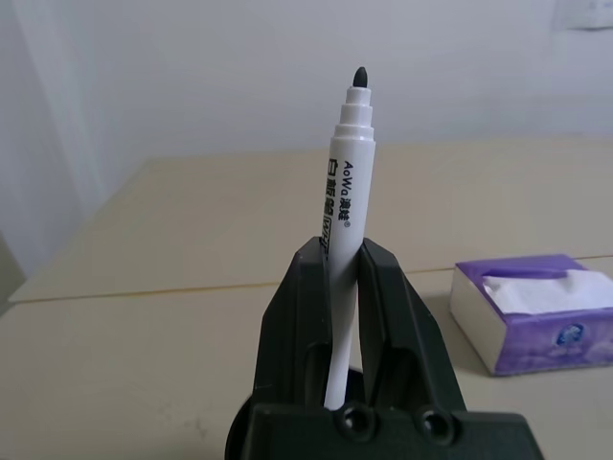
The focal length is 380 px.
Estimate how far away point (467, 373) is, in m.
0.334
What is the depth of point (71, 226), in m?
1.010
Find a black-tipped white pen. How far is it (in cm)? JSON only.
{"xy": [346, 231], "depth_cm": 11.7}
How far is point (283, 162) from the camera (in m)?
0.864
